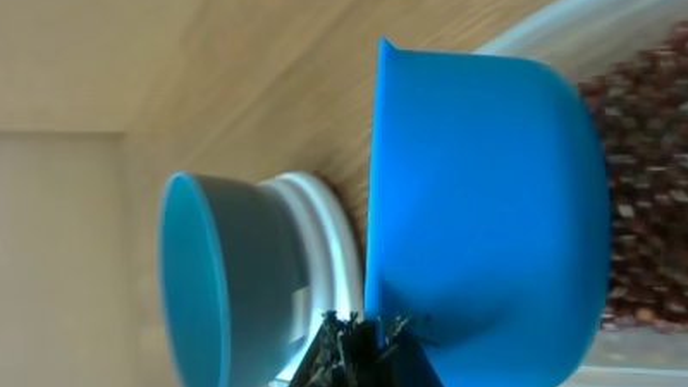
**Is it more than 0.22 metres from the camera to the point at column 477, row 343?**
no

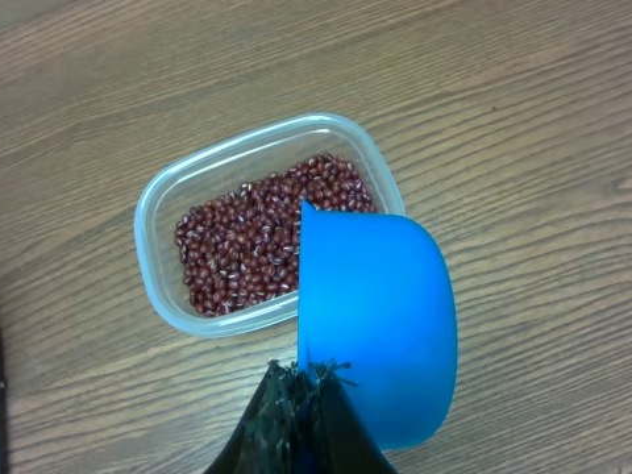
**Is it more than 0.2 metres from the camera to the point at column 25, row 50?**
yes

